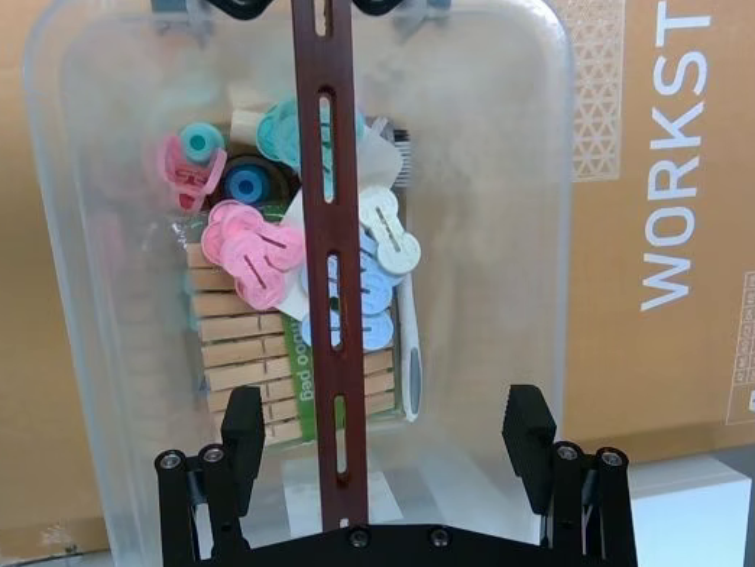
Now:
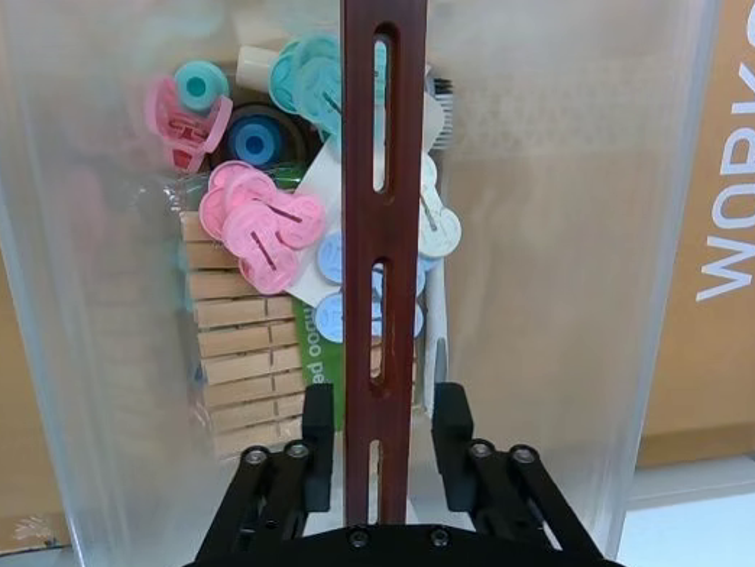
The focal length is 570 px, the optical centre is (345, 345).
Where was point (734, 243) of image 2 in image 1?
[668, 259]
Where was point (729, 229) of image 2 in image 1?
[662, 246]
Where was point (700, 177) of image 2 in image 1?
[630, 202]
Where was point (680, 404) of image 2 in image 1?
[639, 405]
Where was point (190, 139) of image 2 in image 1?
[193, 184]
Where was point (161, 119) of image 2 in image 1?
[169, 169]
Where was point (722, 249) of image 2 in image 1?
[658, 264]
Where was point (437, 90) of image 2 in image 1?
[397, 138]
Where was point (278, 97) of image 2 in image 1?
[264, 148]
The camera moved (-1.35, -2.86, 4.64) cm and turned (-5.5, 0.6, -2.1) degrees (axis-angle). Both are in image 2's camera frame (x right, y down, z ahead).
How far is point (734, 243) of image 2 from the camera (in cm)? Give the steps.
Match in image 1: (668, 259)
Lens distortion: small
With the camera's turn undone = (668, 259) rotated by (5.5, -0.6, 2.1) degrees = (670, 215)
Parallax in x = 670 − 734 = -64 px
Pixels from centre = 670 − 345 = 325 px
Depth = (focal length × move right − pixels from centre × move ahead) ÷ parallax = (570 × (-1.35) − 325 × 4.64) ÷ (-64) = (-769.5 − 1508) ÷ (-64) = -2277.5 ÷ (-64) = 35.6 cm
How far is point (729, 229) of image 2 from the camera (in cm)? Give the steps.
Match in image 1: (662, 246)
Lens distortion: small
With the camera's turn undone = (662, 246) rotated by (5.5, -0.6, 2.1) degrees = (665, 201)
Parallax in x = 665 − 729 = -64 px
Pixels from centre = 665 − 345 = 320 px
Depth = (focal length × move right − pixels from centre × move ahead) ÷ parallax = (570 × (-1.35) − 320 × 4.64) ÷ (-64) = (-769.5 − 1484.8) ÷ (-64) = -2254.3 ÷ (-64) = 35.2 cm
